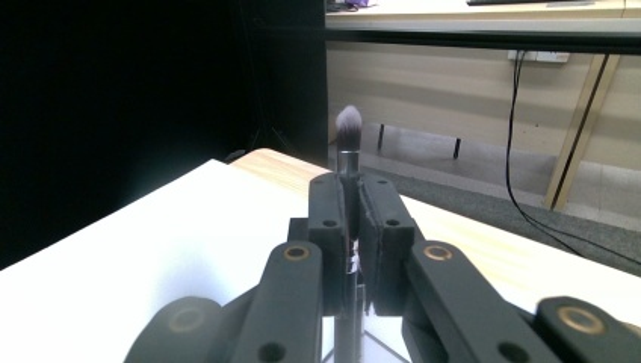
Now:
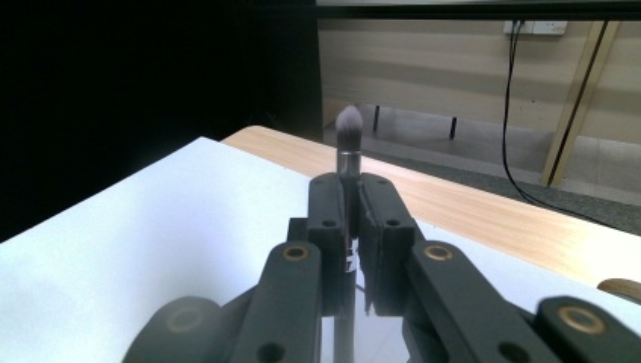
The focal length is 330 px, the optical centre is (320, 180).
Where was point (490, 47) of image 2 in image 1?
[495, 72]
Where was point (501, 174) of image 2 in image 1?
[504, 196]
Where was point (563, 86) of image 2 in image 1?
[566, 112]
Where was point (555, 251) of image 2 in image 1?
[554, 288]
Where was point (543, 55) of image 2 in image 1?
[546, 81]
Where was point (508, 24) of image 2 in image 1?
[512, 52]
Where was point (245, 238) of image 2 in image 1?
[254, 263]
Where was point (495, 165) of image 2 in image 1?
[498, 187]
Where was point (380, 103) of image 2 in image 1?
[385, 122]
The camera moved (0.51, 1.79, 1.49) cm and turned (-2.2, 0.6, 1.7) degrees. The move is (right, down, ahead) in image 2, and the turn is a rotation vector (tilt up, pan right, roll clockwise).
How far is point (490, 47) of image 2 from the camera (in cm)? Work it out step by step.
In image 1: (495, 72)
Lens distortion: small
With the camera's turn undone = (495, 72) rotated by (2.2, -0.6, -1.7) degrees = (489, 53)
Disparity in y = 53 - 47 = 6 px, too small to triangulate
Depth by eye: about 113.6 cm
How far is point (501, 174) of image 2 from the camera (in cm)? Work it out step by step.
In image 1: (504, 196)
Lens distortion: small
With the camera's turn undone = (504, 196) rotated by (2.2, -0.6, -1.7) degrees = (500, 178)
Disparity in y = 178 - 174 = 4 px, too small to triangulate
Depth by eye: about 140.0 cm
